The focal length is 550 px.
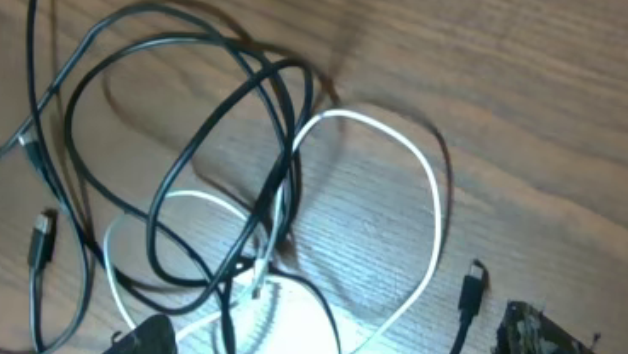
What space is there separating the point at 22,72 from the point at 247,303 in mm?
231

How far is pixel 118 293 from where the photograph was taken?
0.388 metres

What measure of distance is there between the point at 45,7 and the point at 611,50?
0.360 m

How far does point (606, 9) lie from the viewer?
27.7 centimetres

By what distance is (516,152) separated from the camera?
0.976 feet

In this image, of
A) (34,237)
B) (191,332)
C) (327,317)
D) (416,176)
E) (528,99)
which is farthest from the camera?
(34,237)

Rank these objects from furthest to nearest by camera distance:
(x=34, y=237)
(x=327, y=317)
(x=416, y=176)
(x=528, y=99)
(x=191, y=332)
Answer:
(x=34, y=237), (x=191, y=332), (x=327, y=317), (x=416, y=176), (x=528, y=99)

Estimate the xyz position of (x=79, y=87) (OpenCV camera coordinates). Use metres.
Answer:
(-0.161, -0.062, 0.381)

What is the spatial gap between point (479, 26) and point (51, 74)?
0.946ft

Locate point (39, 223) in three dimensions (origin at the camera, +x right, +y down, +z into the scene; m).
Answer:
(-0.195, 0.033, 0.397)

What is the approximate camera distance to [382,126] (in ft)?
1.043

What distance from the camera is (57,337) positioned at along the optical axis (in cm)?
40.9

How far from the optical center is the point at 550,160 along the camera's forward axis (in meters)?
0.292

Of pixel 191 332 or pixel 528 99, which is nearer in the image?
pixel 528 99

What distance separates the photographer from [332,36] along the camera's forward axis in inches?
12.70

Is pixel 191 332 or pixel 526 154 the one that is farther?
pixel 191 332

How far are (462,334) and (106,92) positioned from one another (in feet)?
0.902

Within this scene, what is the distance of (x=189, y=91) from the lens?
35.5 centimetres

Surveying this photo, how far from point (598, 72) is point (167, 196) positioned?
267 millimetres

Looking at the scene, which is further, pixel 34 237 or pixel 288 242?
pixel 34 237

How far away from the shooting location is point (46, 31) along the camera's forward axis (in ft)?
1.263

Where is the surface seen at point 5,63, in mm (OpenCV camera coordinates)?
(-223, -82, 399)

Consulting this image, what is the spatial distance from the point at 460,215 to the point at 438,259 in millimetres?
29
